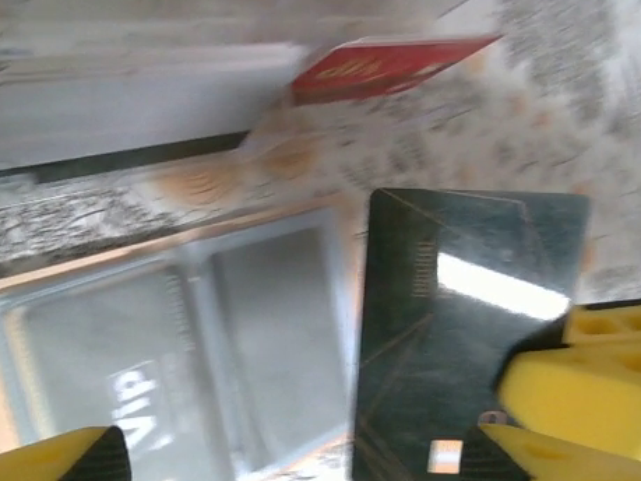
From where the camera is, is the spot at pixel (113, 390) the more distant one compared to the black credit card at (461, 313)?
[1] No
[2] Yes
[2] Yes
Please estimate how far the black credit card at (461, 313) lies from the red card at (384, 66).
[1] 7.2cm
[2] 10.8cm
[2] 10.8cm
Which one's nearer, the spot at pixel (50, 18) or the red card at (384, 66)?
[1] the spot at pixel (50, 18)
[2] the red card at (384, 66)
[1] the spot at pixel (50, 18)
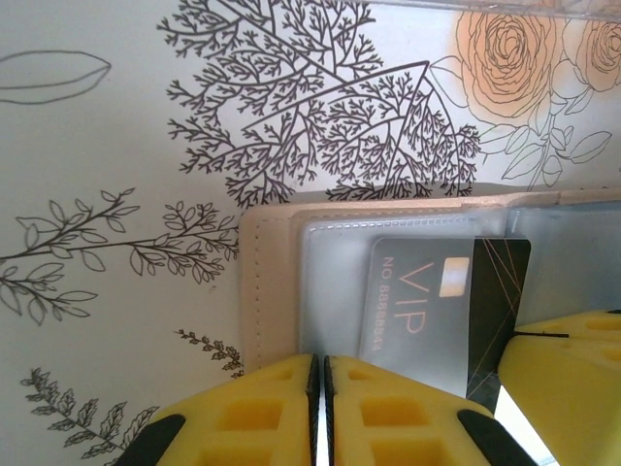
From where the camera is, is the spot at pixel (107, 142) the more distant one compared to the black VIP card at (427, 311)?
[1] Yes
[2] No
[2] No
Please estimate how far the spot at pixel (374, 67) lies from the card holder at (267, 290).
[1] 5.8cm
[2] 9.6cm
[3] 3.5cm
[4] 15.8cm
[1] 5.8cm
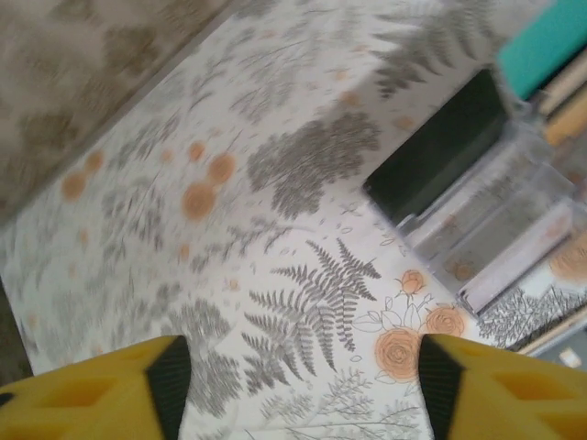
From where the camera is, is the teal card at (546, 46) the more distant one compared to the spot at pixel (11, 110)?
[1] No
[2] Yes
[1] No
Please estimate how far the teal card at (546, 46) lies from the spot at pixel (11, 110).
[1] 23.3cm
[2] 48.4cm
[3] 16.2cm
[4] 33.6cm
[2] 48.4cm
